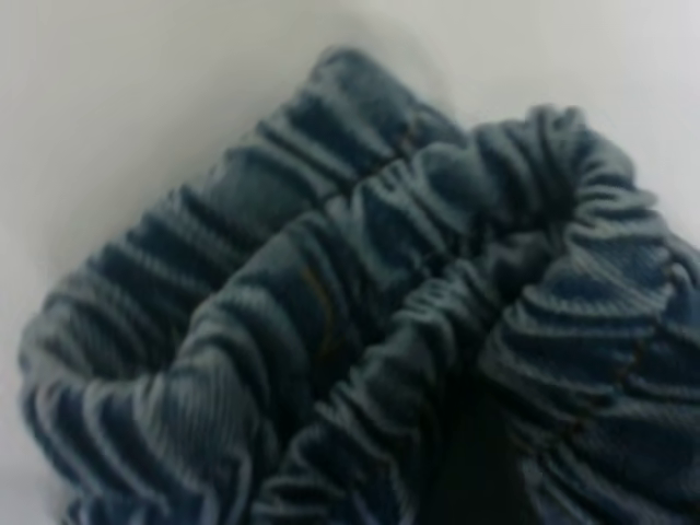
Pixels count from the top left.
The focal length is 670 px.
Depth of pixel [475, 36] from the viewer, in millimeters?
I'd estimate 156 mm.
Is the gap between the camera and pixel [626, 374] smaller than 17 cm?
Yes
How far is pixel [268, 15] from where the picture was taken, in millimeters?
Depth: 152 mm.
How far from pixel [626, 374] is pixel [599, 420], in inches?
0.4 in or so.
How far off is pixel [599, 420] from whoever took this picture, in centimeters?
I'd say 10.7 cm.
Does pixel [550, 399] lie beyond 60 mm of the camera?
Yes
